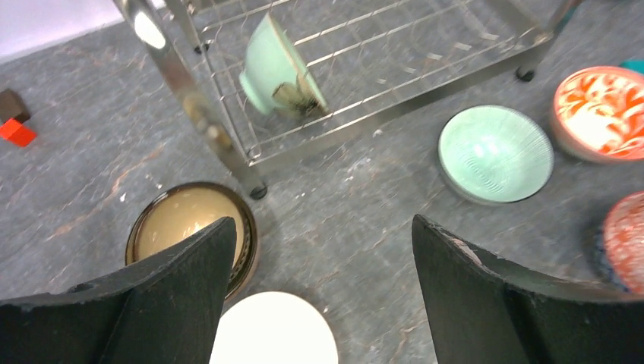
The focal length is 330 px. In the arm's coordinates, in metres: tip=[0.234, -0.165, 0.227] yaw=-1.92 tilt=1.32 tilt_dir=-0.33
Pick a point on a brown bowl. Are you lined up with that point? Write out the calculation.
Brown bowl: pixel (197, 202)
Going straight down, the gripper lands at: (343, 286)
Offset right in the image ≈ -0.139 m
Offset up in the image ≈ 0.074 m
Image right, in the arm's axes = (cos(yaw), sin(yaw)) = (cos(-1.92), sin(-1.92)) = (-0.342, -0.940)
Image up, in the arm's axes = (-sin(yaw), cos(yaw)) = (0.940, -0.342)
Move = offset right × image right + offset up × image up = -0.139 × (-0.342, -0.940) + 0.074 × (0.940, -0.342) = (0.117, 0.105) m
New position = tip + move = (0.234, -0.165) + (0.117, 0.105) = (0.351, -0.060) m
Length of the move = √(0.117² + 0.105²) = 0.157 m
Lined up (within 0.02 m)? 0.157 ≥ 0.02, so no
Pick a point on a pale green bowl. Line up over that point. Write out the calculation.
Pale green bowl: pixel (495, 147)
Going straight down, the gripper lands at: (343, 286)
Offset right in the image ≈ 0.177 m
Offset up in the image ≈ 0.143 m
Image right, in the arm's axes = (cos(yaw), sin(yaw)) = (cos(-1.92), sin(-1.92)) = (-0.342, -0.940)
Image up, in the arm's axes = (-sin(yaw), cos(yaw)) = (0.940, -0.342)
Move = offset right × image right + offset up × image up = 0.177 × (-0.342, -0.940) + 0.143 × (0.940, -0.342) = (0.074, -0.215) m
New position = tip + move = (0.234, -0.165) + (0.074, -0.215) = (0.308, -0.380) m
Length of the move = √(0.074² + (-0.215)²) = 0.227 m
Lined up already (within 0.02 m)? 0.227 ≥ 0.02, so no
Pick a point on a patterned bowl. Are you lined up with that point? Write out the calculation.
Patterned bowl: pixel (598, 105)
Going straight down, the gripper lands at: (343, 286)
Offset right in the image ≈ 0.305 m
Offset up in the image ≈ 0.193 m
Image right, in the arm's axes = (cos(yaw), sin(yaw)) = (cos(-1.92), sin(-1.92)) = (-0.342, -0.940)
Image up, in the arm's axes = (-sin(yaw), cos(yaw)) = (0.940, -0.342)
Move = offset right × image right + offset up × image up = 0.305 × (-0.342, -0.940) + 0.193 × (0.940, -0.342) = (0.077, -0.353) m
New position = tip + move = (0.234, -0.165) + (0.077, -0.353) = (0.311, -0.518) m
Length of the move = √(0.077² + (-0.353)²) = 0.361 m
Lined up (within 0.02 m)? 0.361 ≥ 0.02, so no
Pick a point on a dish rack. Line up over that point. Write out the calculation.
Dish rack: pixel (394, 53)
Going straight down, the gripper lands at: (343, 286)
Offset right in the image ≈ 0.082 m
Offset up in the image ≈ 0.315 m
Image right, in the arm's axes = (cos(yaw), sin(yaw)) = (cos(-1.92), sin(-1.92)) = (-0.342, -0.940)
Image up, in the arm's axes = (-sin(yaw), cos(yaw)) = (0.940, -0.342)
Move = offset right × image right + offset up × image up = 0.082 × (-0.342, -0.940) + 0.315 × (0.940, -0.342) = (0.268, -0.185) m
New position = tip + move = (0.234, -0.165) + (0.268, -0.185) = (0.502, -0.350) m
Length of the move = √(0.268² + (-0.185)²) = 0.326 m
Lined up already (within 0.02 m)? 0.326 ≥ 0.02, so no
